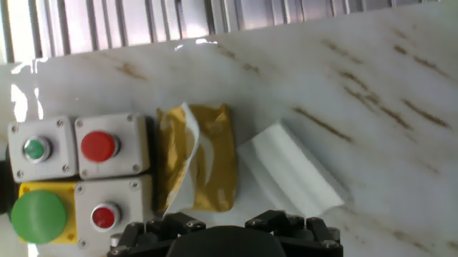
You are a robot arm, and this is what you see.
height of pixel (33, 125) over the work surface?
2.9 inches.
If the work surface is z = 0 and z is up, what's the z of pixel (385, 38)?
0.0 inches.
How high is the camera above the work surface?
16.7 inches.
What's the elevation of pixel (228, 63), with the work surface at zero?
0.0 inches.
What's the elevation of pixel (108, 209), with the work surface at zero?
3.7 inches.
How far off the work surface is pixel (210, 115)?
1.7 inches.
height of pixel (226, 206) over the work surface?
1.9 inches.
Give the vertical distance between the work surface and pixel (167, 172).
1.5 inches.
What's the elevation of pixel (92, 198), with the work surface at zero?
3.2 inches.
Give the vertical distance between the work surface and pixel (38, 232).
3.5 inches.
